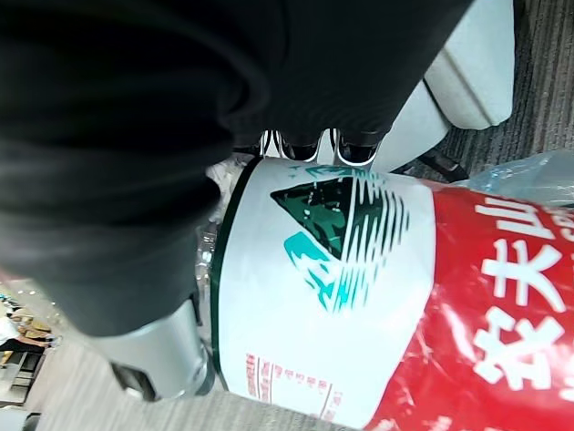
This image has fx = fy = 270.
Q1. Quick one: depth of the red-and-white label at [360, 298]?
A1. 3.1in.

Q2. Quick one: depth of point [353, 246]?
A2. 3.2in.

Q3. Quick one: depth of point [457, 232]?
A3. 3.4in.

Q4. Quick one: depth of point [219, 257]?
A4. 3.3in.

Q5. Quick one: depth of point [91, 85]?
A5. 1.4in.

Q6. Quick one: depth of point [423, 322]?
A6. 3.0in.

